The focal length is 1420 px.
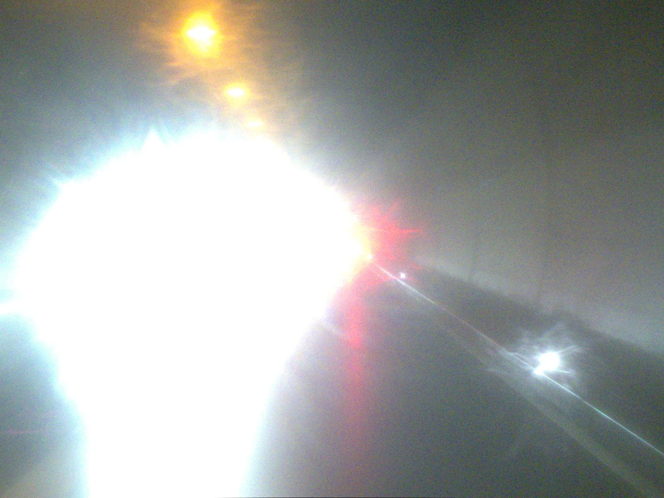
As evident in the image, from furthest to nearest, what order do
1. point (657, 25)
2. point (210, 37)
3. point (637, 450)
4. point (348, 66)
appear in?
point (348, 66) → point (210, 37) → point (657, 25) → point (637, 450)

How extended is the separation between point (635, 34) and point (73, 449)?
8.99 meters

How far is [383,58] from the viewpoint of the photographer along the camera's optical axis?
30.9m

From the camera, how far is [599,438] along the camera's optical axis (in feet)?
34.4

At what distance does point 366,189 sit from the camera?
2908 centimetres

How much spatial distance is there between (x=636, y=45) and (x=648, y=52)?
0.99m

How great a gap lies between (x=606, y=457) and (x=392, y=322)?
19.5 metres

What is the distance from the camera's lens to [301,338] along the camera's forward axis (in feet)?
95.5

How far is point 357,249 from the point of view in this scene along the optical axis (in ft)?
95.8

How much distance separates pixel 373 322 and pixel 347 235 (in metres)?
1.85

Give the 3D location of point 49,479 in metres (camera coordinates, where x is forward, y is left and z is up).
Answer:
(8.70, 1.73, -1.40)

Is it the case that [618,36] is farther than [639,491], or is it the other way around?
[618,36]

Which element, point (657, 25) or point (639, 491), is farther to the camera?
point (657, 25)

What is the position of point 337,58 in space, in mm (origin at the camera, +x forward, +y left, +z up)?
(30857, -113, 4111)

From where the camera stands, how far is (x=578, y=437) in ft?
34.5

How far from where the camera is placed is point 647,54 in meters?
15.4

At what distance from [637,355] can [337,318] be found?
46.4 ft

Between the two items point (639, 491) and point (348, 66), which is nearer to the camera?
point (639, 491)

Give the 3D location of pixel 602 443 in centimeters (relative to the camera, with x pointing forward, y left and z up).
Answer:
(1017, -193, -138)

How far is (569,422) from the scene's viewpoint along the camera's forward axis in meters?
11.4

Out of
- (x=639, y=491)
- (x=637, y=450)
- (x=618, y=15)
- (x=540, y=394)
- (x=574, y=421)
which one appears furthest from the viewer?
(x=618, y=15)

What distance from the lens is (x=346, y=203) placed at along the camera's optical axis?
2917cm

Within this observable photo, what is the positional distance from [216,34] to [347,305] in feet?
22.9
